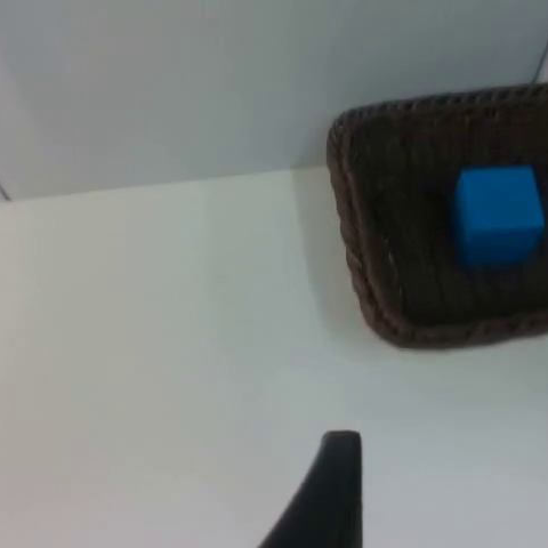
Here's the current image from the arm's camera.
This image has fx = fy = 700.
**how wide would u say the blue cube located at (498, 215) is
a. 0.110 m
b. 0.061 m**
b. 0.061 m

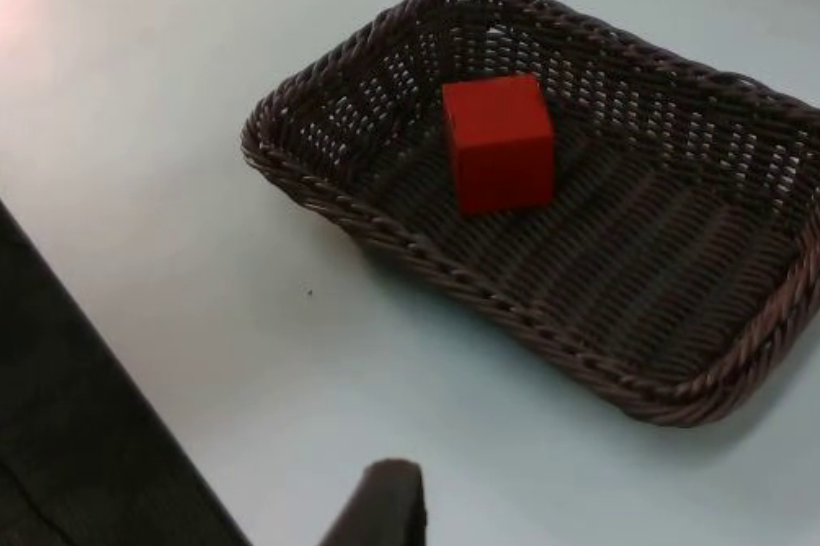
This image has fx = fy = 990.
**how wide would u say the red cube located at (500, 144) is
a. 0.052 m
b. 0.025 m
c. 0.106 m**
a. 0.052 m

